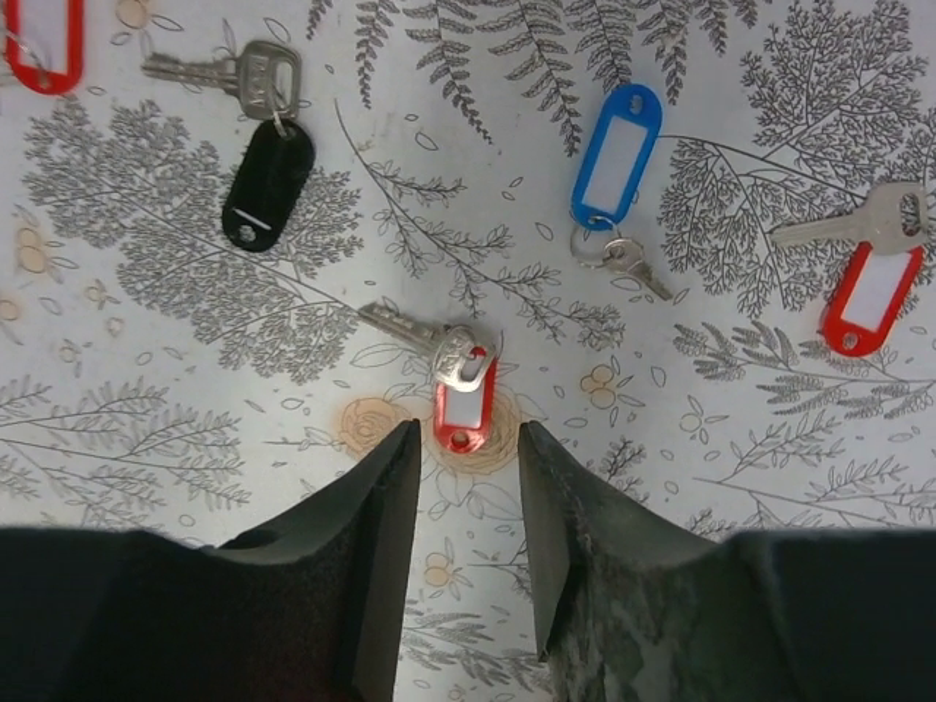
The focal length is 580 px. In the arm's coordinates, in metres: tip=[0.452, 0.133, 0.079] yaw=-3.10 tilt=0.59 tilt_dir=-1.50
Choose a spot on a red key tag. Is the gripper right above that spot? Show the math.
Red key tag: at (869, 299)
Going straight down, the gripper lands at: (475, 355)
Gap right in the picture ≈ 0.143 m
Gap up in the picture ≈ 0.022 m
Picture right, in the arm's axes = (cos(yaw), sin(yaw)) = (cos(-3.10), sin(-3.10)) = (-0.999, -0.042)
Picture up, in the arm's axes = (-sin(yaw), cos(yaw)) = (0.042, -0.999)
Move = gap right × picture right + gap up × picture up = 0.143 × (-0.999, -0.042) + 0.022 × (0.042, -0.999) = (-0.142, -0.028) m
Target = tip + move = (0.452, 0.133) + (-0.142, -0.028) = (0.310, 0.105) m
Distance to move = √((-0.142)² + (-0.028)²) = 0.145 m
Lined up (within 0.02 m)? 0.145 ≥ 0.02, so no
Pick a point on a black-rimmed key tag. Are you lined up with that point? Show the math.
Black-rimmed key tag: at (278, 161)
Going straight down, the gripper lands at: (475, 355)
Gap right in the picture ≈ -0.068 m
Gap up in the picture ≈ 0.070 m
Picture right, in the arm's axes = (cos(yaw), sin(yaw)) = (cos(-3.10), sin(-3.10)) = (-0.999, -0.042)
Picture up, in the arm's axes = (-sin(yaw), cos(yaw)) = (0.042, -0.999)
Move = gap right × picture right + gap up × picture up = -0.068 × (-0.999, -0.042) + 0.070 × (0.042, -0.999) = (0.071, -0.067) m
Target = tip + move = (0.452, 0.133) + (0.071, -0.067) = (0.523, 0.066) m
Distance to move = √(0.071² + (-0.067)²) = 0.098 m
Lined up (within 0.02 m)? 0.098 ≥ 0.02, so no
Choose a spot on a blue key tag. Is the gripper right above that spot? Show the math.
Blue key tag: at (625, 135)
Going straight down, the gripper lands at: (475, 355)
Gap right in the picture ≈ 0.050 m
Gap up in the picture ≈ 0.078 m
Picture right, in the arm's axes = (cos(yaw), sin(yaw)) = (cos(-3.10), sin(-3.10)) = (-0.999, -0.042)
Picture up, in the arm's axes = (-sin(yaw), cos(yaw)) = (0.042, -0.999)
Move = gap right × picture right + gap up × picture up = 0.050 × (-0.999, -0.042) + 0.078 × (0.042, -0.999) = (-0.047, -0.080) m
Target = tip + move = (0.452, 0.133) + (-0.047, -0.080) = (0.405, 0.053) m
Distance to move = √((-0.047)² + (-0.080)²) = 0.093 m
Lined up (within 0.02 m)? 0.093 ≥ 0.02, so no
